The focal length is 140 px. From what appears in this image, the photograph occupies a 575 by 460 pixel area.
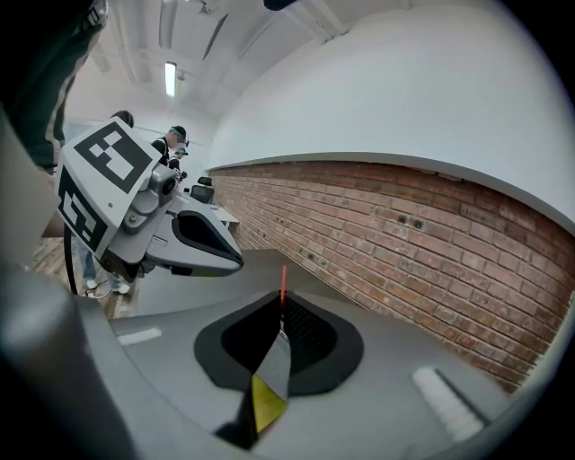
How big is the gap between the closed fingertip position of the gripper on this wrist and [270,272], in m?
0.574

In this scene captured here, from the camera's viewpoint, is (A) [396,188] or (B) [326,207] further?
(B) [326,207]

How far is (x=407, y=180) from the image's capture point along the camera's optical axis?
1.481ft

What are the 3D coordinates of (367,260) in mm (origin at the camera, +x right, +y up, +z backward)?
(364, -162, -558)

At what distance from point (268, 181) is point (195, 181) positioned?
323.7cm

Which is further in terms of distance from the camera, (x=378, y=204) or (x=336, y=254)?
(x=336, y=254)

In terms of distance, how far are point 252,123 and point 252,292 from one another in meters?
1.700

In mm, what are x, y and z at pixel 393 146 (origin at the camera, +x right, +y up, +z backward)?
(402, 293, -391)

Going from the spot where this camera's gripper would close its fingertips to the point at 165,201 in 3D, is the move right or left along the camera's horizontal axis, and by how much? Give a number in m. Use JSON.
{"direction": "left", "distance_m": 0.110}

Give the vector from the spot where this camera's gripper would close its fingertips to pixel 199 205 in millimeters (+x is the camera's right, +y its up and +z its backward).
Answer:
(-103, 77, -47)

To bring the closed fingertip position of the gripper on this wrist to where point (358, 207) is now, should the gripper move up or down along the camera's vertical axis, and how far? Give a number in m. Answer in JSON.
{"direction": "up", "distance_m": 0.134}

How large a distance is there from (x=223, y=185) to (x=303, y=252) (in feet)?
6.672

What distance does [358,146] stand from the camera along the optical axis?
1.638ft

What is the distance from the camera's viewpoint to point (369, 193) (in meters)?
0.575

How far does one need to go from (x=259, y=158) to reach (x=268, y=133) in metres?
0.237

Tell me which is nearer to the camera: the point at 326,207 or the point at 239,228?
the point at 326,207

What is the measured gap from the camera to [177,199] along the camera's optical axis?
0.127m

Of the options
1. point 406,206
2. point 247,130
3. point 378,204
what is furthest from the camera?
point 247,130

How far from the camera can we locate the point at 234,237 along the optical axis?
1599mm

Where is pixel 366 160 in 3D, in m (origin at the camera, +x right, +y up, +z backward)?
(0.366, 0.298, -0.544)

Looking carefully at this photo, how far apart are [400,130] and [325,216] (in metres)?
0.535

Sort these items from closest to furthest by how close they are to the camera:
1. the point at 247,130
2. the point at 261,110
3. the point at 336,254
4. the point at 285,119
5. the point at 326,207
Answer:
the point at 336,254
the point at 326,207
the point at 285,119
the point at 261,110
the point at 247,130

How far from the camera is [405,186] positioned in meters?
0.458

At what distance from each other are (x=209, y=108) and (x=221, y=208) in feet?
10.018

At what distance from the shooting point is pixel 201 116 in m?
2.809

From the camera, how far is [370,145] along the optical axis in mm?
459

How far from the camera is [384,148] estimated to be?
41.7 centimetres
